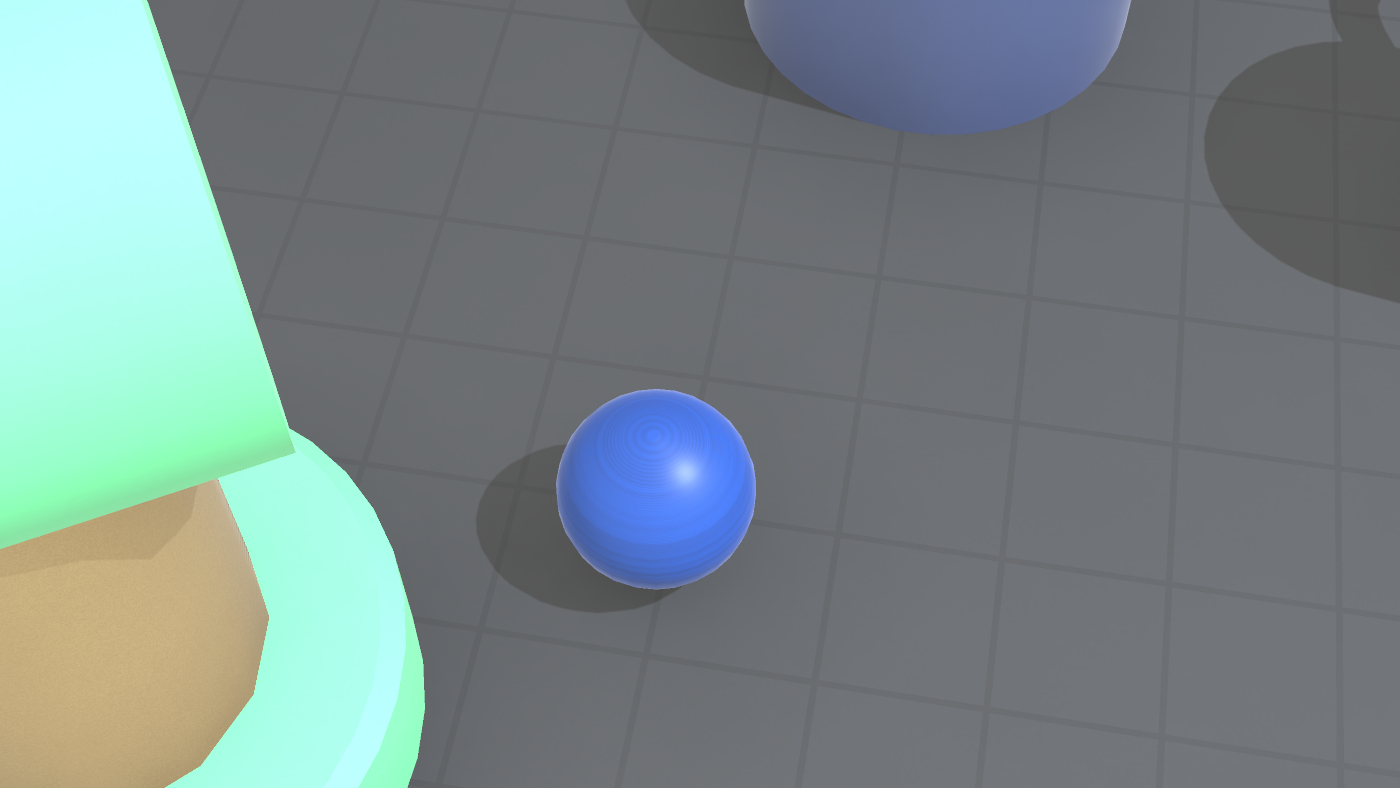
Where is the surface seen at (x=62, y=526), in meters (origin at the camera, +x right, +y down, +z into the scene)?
(-0.083, 0.017, 0.248)

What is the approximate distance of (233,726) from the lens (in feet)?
1.108

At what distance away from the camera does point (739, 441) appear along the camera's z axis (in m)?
0.376

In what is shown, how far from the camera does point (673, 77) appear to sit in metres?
0.470

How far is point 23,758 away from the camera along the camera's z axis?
12.01 inches

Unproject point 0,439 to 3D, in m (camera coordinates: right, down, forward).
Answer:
(-0.082, 0.005, 0.225)

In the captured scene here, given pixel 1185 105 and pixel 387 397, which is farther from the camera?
pixel 1185 105

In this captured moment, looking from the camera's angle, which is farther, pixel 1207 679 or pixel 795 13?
pixel 795 13

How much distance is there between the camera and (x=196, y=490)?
30.2cm

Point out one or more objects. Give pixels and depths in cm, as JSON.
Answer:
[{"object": "ball", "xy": [656, 489], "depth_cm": 36.2}]

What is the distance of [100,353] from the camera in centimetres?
22.2

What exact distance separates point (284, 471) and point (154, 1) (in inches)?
6.93

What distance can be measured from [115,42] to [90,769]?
5.68 inches

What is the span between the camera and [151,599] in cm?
29.4

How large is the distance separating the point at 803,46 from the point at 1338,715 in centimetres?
19.4

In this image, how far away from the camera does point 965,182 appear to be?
45.1 cm

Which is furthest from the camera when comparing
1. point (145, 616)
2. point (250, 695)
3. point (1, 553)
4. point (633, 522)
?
point (633, 522)

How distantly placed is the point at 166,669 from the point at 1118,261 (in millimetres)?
235
